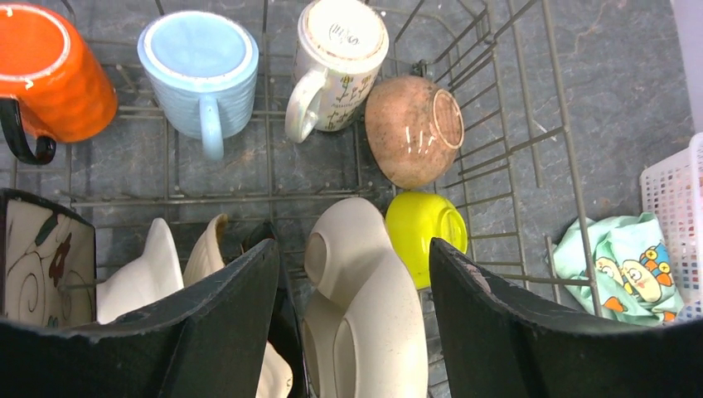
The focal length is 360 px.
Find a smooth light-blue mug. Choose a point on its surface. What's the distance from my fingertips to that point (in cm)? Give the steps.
Where the fingertips would meet: pixel (352, 245), depth: about 14.9 cm
Smooth light-blue mug: pixel (196, 47), depth: about 32.2 cm
Ahead = object depth - fingertip depth = 32.2 - 14.9 = 17.3 cm
Right of the fingertips: about -14.3 cm
Down from the fingertips: about -15.6 cm
Total distance = sqrt(ahead^2 + right^2 + down^2) = sqrt(17.3^2 + (-14.3)^2 + (-15.6)^2) = 27.3 cm
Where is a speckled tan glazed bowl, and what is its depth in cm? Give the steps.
Location: (414, 122)
Opposite edges: (402, 76), (428, 182)
Apparent size = sqrt((428 - 402)^2 + (182 - 76)^2) = 109 px
Real size: about 11.6 cm
Depth = focal length * real size / apparent size = 360 * 11.6 / 109 = 38.3 cm
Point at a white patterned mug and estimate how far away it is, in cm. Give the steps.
Location: (342, 33)
Opposite edges: (293, 67), (376, 77)
Apparent size = sqrt((376 - 293)^2 + (77 - 67)^2) = 84 px
Real size: about 8.2 cm
Depth = focal length * real size / apparent size = 360 * 8.2 / 84 = 35.1 cm
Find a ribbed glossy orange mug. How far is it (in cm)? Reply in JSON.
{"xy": [57, 90], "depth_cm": 28.7}
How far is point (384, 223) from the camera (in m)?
0.275
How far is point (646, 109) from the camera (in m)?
0.654
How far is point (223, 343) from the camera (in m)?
0.085
